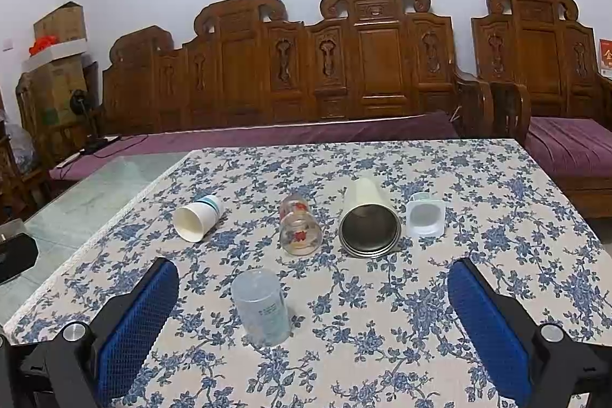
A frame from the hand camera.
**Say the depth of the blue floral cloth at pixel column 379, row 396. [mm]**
274 millimeters, roughly.

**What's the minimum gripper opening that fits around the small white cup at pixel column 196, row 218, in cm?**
Probably around 5.9 centimeters.

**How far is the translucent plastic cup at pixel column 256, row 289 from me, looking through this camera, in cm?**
Depth: 34.0 centimeters.

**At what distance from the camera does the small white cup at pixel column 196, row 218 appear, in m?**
Its depth is about 0.552 meters.

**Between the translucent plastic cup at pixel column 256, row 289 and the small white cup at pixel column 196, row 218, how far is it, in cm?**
That's roughly 26.0 centimeters.

